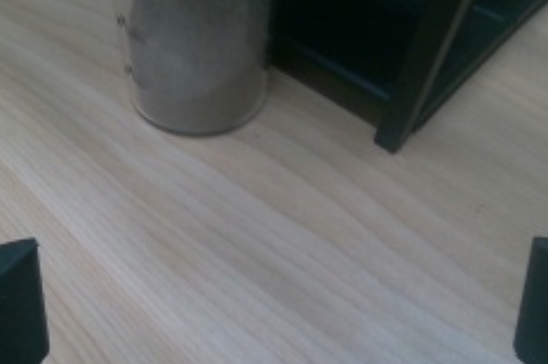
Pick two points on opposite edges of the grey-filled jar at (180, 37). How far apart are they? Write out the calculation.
Real span: about 4.9 cm
Endpoints: (123, 37), (269, 37)
Span in pixels = 269 - 123 = 146 px
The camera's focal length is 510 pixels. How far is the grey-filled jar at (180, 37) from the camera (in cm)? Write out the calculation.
Depth = focal length * real span / span in pixels = 510 * 4.9 / 146 = 17.1 cm
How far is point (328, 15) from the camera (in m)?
0.216
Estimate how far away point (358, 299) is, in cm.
15.8
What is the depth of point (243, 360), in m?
0.146
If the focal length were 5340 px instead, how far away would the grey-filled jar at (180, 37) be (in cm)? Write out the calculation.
Depth = focal length * real span / span in pixels = 5340 * 4.9 / 146 = 179.2 cm
